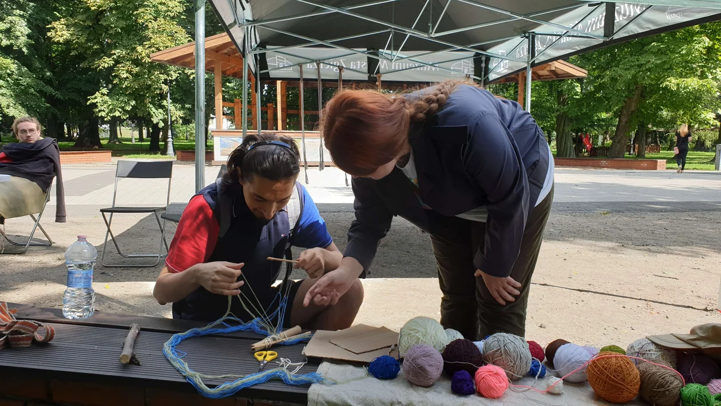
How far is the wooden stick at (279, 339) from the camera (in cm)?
160.6
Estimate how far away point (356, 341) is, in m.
1.490
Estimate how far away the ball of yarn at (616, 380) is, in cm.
123.2
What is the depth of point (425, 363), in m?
1.294
